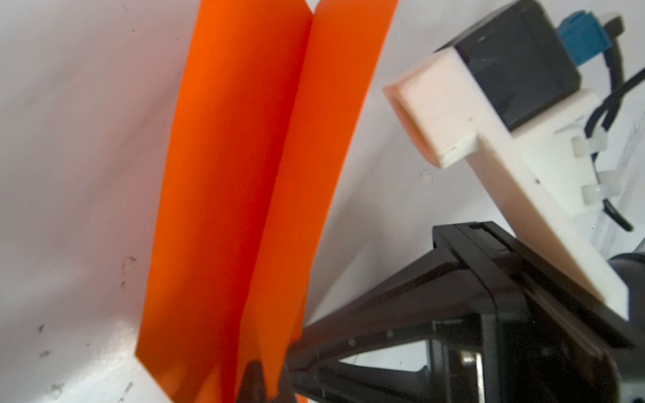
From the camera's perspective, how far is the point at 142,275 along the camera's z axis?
0.394 feet

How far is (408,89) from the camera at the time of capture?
0.118 metres

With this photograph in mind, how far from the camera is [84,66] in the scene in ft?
0.329

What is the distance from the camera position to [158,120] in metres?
0.117

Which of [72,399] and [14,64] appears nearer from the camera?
[14,64]

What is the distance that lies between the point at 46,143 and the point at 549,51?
0.146 m

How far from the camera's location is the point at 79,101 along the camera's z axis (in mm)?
101

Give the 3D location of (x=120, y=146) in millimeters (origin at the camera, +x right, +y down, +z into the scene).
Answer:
(-64, -16, 110)

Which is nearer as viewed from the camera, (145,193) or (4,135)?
(4,135)

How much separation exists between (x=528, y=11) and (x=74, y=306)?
0.155m

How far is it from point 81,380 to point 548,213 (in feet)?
0.487

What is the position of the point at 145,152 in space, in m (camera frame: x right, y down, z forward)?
(-0.058, -0.015, 0.116)

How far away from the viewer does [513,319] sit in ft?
0.429

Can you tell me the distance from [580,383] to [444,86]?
0.084m

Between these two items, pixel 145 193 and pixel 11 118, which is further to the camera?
pixel 145 193

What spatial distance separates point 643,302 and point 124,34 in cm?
18.3

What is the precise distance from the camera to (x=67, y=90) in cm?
9.8

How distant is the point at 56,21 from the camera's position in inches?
3.71

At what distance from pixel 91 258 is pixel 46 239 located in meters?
0.014

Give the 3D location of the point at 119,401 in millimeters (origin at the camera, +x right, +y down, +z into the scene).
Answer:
(-67, 61, 120)

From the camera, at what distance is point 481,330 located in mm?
131
